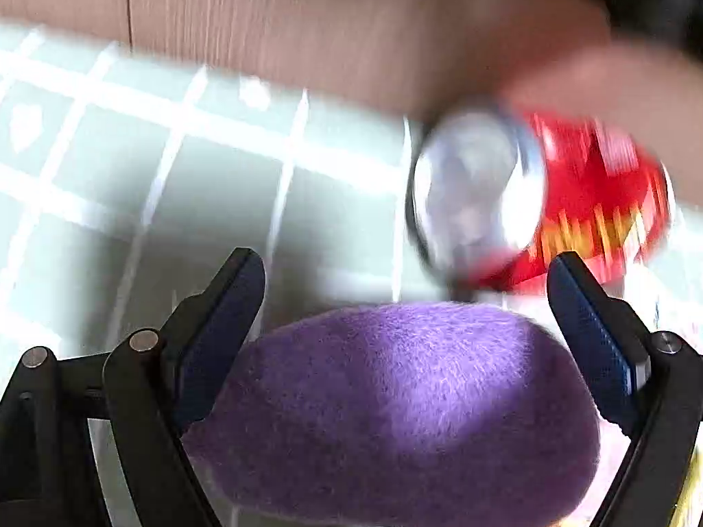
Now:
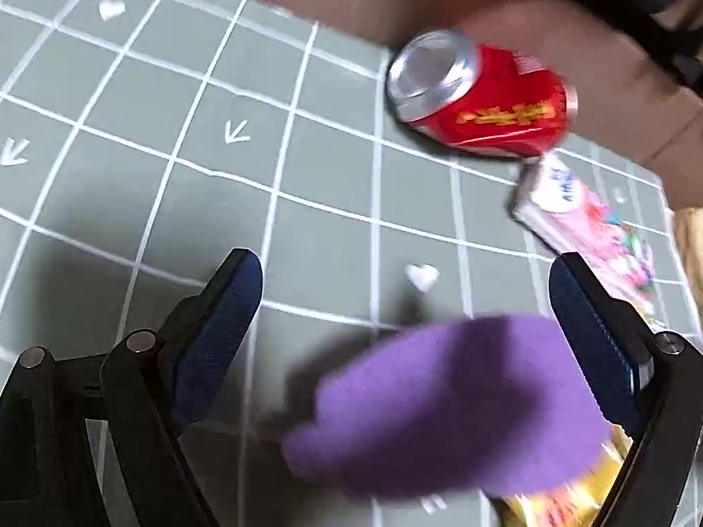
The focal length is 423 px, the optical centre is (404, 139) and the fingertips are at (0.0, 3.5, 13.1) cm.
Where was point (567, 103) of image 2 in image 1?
[666, 202]
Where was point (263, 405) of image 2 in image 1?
out of view
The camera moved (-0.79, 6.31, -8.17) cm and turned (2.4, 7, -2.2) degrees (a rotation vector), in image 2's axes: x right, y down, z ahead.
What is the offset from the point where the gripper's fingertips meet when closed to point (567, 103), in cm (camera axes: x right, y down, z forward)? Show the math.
Match in image 1: (666, 202)
Lens distortion: too large to triangulate
Depth by eye ≈ 25.4 cm
Right of the camera ≈ 10.4 cm
Down from the camera ≈ -2.3 cm
Offset = (right, down, depth) − fingertips = (10.4, -2.3, 25.4) − (0.0, 3.5, 13.1) = (10.4, -5.8, 12.3) cm
Would the fingertips close on that exact spot? no
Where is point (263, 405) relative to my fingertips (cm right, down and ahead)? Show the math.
Match in image 1: out of view, so can't triangulate
Depth by eye ≈ 11.8 cm
Right of the camera ≈ -4.8 cm
Down from the camera ≈ 9.1 cm
Offset = (right, down, depth) − fingertips = (-4.8, 9.1, 11.8) − (0.0, 3.5, 13.1) = (-4.8, 5.6, -1.3) cm
Would the fingertips close on that exact spot? no
